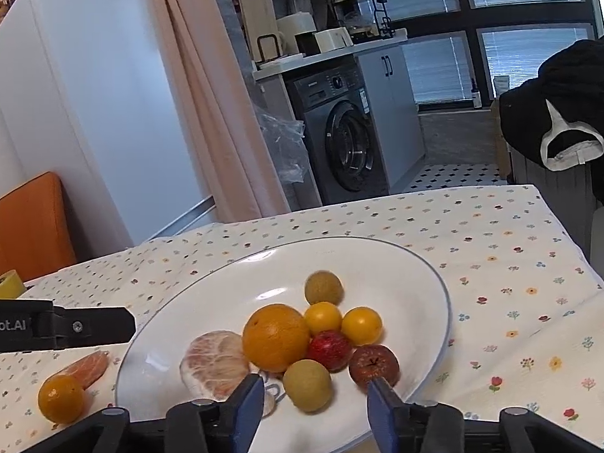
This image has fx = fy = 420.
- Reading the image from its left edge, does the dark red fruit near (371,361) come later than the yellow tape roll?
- yes
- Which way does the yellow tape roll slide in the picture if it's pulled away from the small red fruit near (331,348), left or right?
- left
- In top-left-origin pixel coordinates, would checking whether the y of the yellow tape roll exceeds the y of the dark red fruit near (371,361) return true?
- no
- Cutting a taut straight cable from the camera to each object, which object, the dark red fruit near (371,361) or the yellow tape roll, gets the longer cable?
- the yellow tape roll
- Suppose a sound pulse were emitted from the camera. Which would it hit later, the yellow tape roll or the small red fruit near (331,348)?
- the yellow tape roll
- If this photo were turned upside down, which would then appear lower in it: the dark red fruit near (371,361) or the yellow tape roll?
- the yellow tape roll
